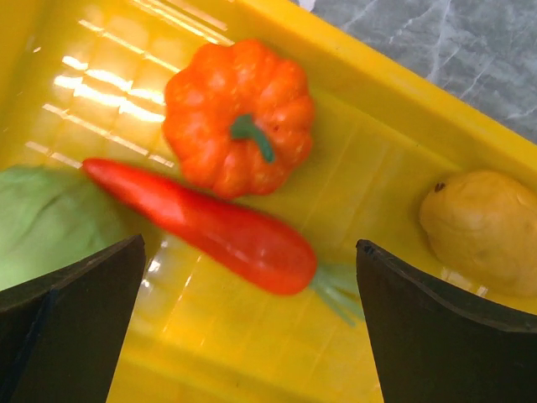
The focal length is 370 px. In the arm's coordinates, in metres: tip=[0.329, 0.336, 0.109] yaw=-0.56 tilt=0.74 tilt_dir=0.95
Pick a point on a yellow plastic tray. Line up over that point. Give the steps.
Yellow plastic tray: pixel (33, 75)
Spot straight below the gripper: (246, 219)
Offset right in the image ~ -0.125 m
Offset up in the image ~ 0.083 m
Image right, in the arm's axes = (cos(yaw), sin(yaw)) = (cos(-0.56), sin(-0.56)) = (0.847, -0.531)
Image up, in the arm's axes = (-sin(yaw), cos(yaw)) = (0.531, 0.847)
Move = offset right * image right + offset up * image up = -0.125 * (0.847, -0.531) + 0.083 * (0.531, 0.847) = (-0.062, 0.137) m
Target = tip + move = (0.329, 0.336) + (-0.062, 0.137) = (0.267, 0.473) m
Distance to move = sqrt((-0.062)**2 + 0.137**2) = 0.150 m
Lined up before the move (within 0.02 m)? 0.150 >= 0.02, so no
